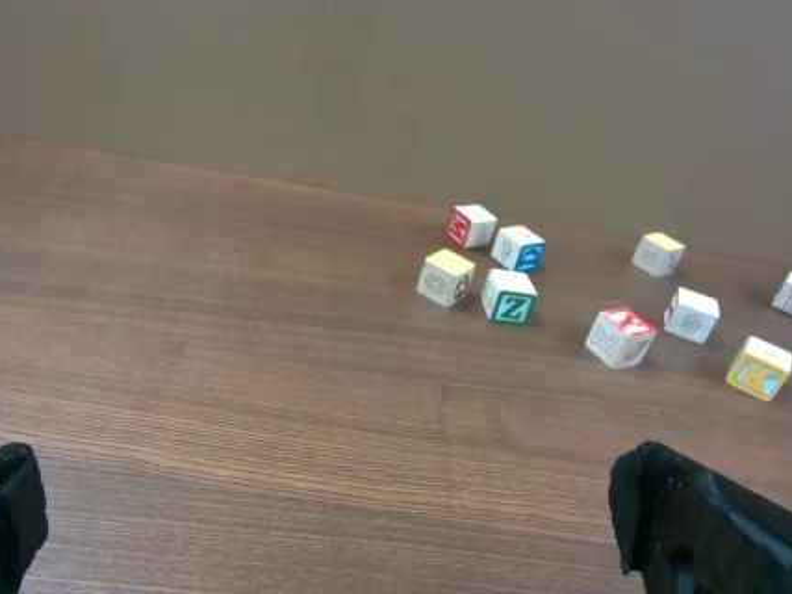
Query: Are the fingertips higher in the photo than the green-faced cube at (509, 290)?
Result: no
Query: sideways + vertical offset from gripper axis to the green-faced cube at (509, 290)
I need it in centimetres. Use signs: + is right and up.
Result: (12.6, -14.4)
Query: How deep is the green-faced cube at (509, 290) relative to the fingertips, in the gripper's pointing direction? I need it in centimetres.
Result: 32.1
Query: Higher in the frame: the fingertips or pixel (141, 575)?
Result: the fingertips
